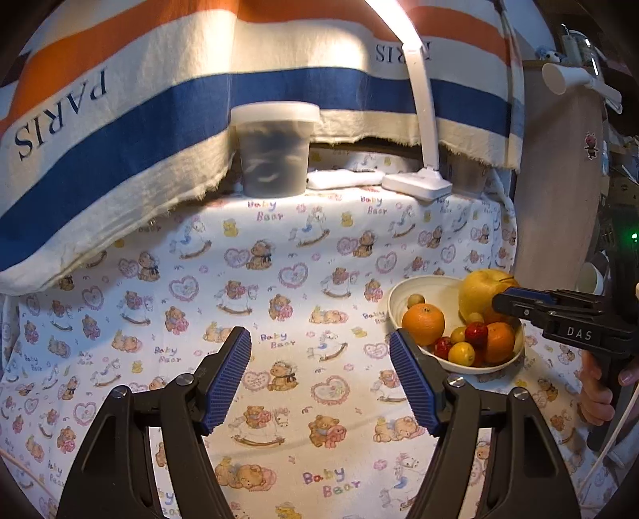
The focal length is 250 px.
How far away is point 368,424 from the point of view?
0.173 meters

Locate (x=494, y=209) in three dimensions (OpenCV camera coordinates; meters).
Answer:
(0.349, -0.113, 0.384)

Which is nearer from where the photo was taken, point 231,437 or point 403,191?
point 231,437

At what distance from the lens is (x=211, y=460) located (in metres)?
0.132

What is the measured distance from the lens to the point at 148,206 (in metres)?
0.174

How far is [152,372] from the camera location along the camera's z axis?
0.200m

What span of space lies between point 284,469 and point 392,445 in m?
0.086

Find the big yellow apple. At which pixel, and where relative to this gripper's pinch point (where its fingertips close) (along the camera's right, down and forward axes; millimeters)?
(481, 294), offset (193, -3, 111)

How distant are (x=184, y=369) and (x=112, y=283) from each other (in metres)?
0.134

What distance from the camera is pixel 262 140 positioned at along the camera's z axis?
0.229 meters

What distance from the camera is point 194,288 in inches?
10.05

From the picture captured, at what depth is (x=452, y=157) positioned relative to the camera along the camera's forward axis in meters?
0.366

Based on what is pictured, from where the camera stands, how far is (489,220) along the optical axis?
378 mm

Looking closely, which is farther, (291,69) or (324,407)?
(291,69)

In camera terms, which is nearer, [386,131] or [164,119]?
[164,119]

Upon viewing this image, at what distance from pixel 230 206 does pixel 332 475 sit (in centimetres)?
26.1

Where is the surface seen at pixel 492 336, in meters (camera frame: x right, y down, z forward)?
(0.188, 0.075, 0.208)

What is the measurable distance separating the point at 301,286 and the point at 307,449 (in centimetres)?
19.1
